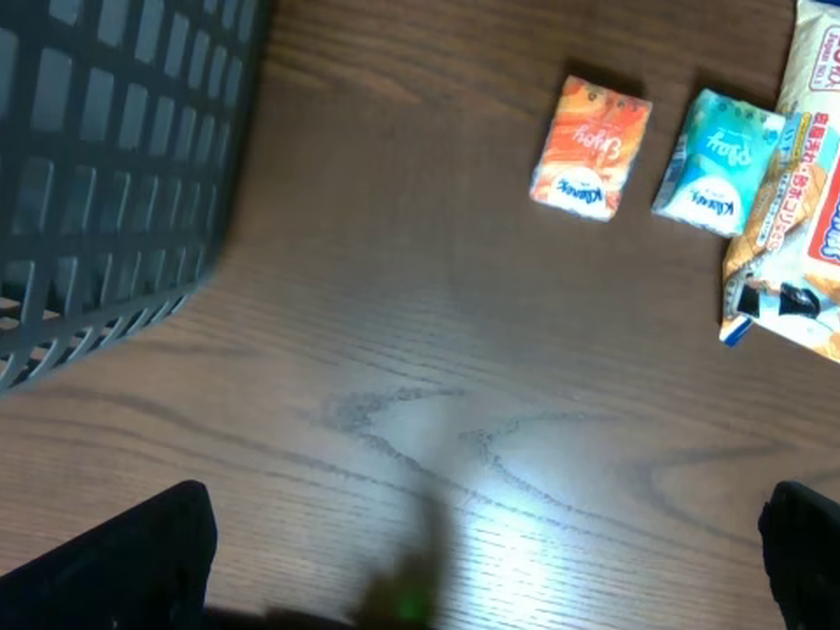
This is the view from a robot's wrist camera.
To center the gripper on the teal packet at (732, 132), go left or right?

Right.

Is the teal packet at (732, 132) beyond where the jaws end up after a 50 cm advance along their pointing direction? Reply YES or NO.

NO

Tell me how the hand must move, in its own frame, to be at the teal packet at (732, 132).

Right 14.3 cm; up 2.4 cm; forward 26.8 cm.

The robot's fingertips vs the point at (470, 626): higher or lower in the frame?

Higher.

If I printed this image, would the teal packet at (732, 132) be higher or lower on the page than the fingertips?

Higher.

